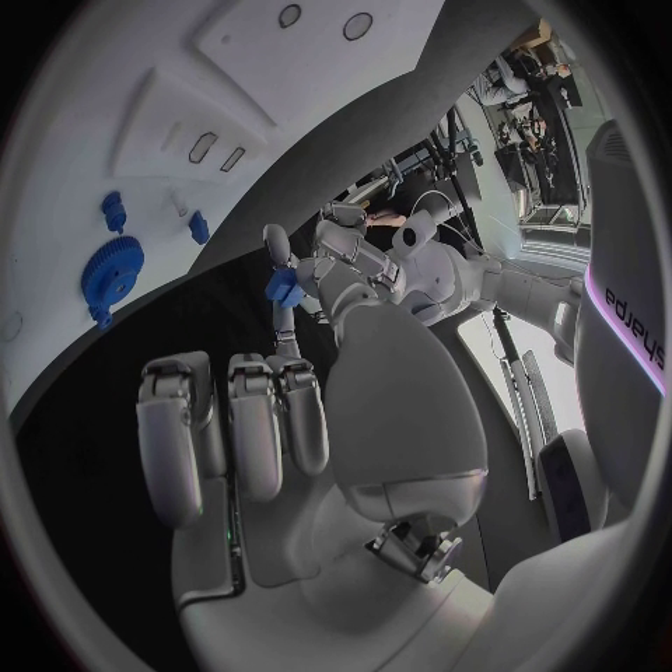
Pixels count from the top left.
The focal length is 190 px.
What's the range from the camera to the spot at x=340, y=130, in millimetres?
I'd estimate 207 millimetres.
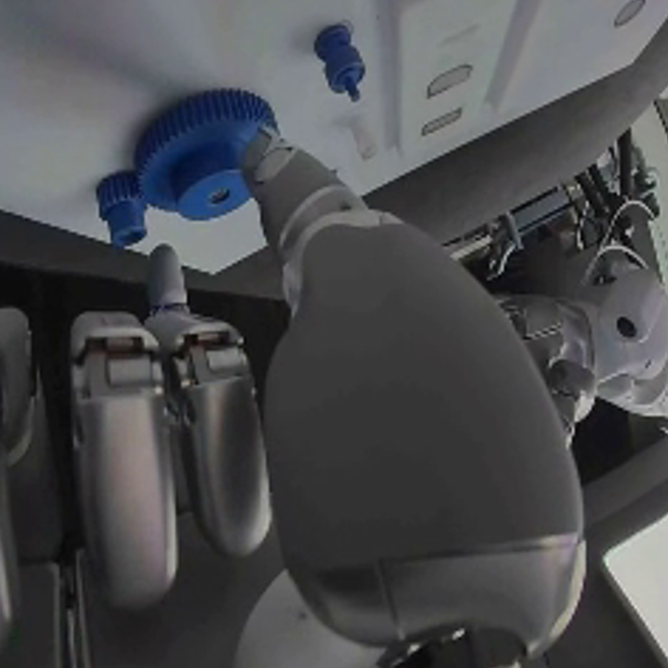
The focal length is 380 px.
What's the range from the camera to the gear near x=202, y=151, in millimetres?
I'd estimate 122 millimetres.
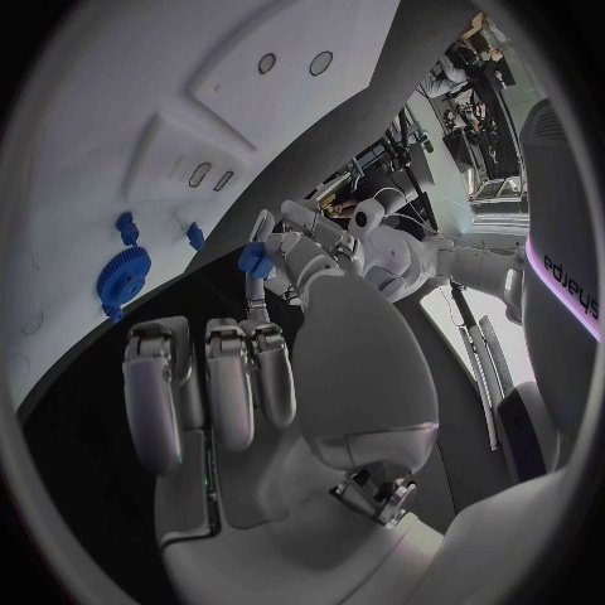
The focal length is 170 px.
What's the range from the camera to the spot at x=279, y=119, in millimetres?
I'd estimate 121 millimetres.
